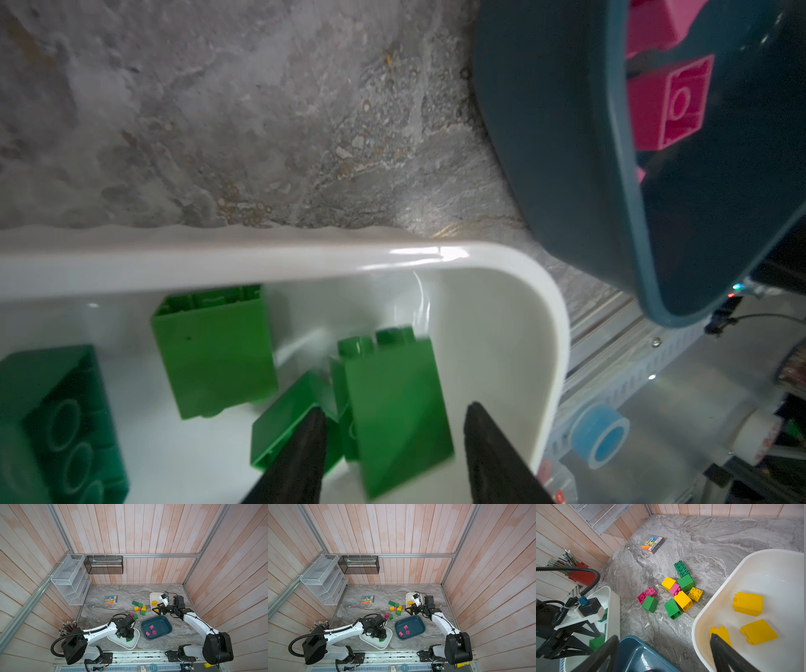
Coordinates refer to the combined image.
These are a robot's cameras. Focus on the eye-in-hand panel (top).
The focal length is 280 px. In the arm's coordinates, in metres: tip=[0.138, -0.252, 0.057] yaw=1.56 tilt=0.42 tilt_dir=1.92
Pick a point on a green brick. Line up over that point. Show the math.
Green brick: pixel (393, 383)
Going straight down, the gripper lands at: (391, 424)
Gap right in the picture ≈ 0.001 m
Gap up in the picture ≈ 0.014 m
Picture right, in the arm's axes = (cos(yaw), sin(yaw)) = (cos(1.56), sin(1.56)) = (0.011, 1.000)
Picture up, in the arm's axes = (-sin(yaw), cos(yaw)) = (-1.000, 0.011)
Move = gap right * picture right + gap up * picture up = 0.001 * (0.011, 1.000) + 0.014 * (-1.000, 0.011) = (-0.014, 0.001) m
Goal = tip + move = (0.138, -0.252) + (-0.014, 0.001) = (0.124, -0.251) m
Length of the move = sqrt((-0.014)^2 + 0.001^2) = 0.014 m
Lined up already (within 0.02 m)? 0.014 < 0.02, so yes
